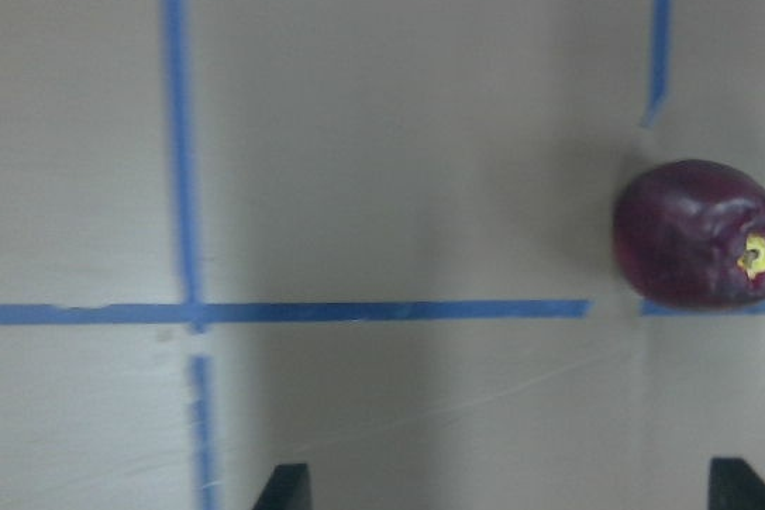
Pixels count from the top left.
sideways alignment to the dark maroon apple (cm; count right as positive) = 9.6
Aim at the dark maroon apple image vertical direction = up
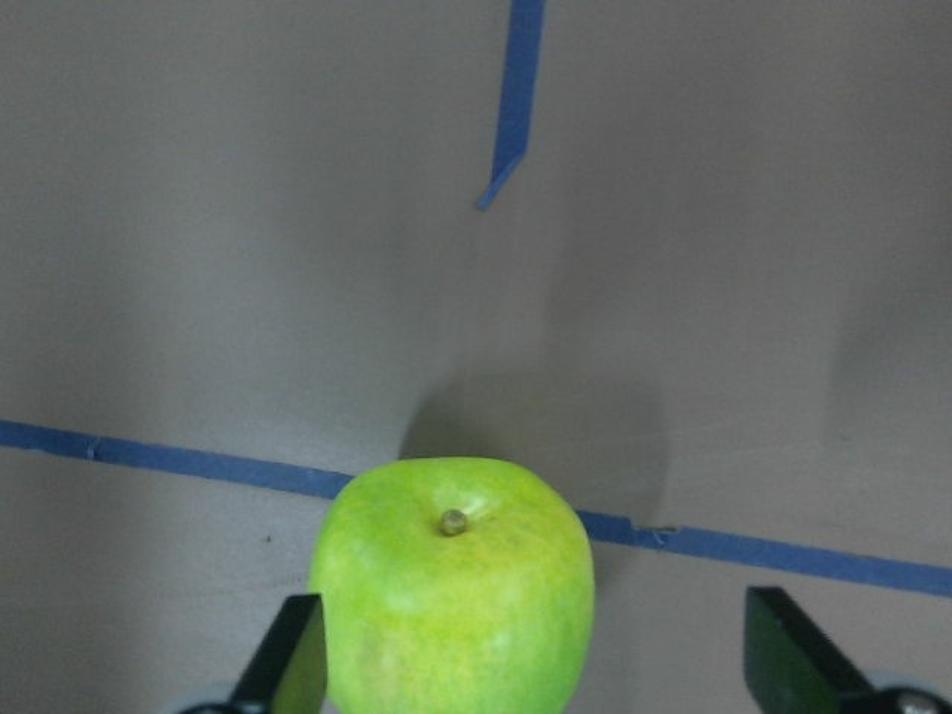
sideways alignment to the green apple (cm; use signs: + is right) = -1.9
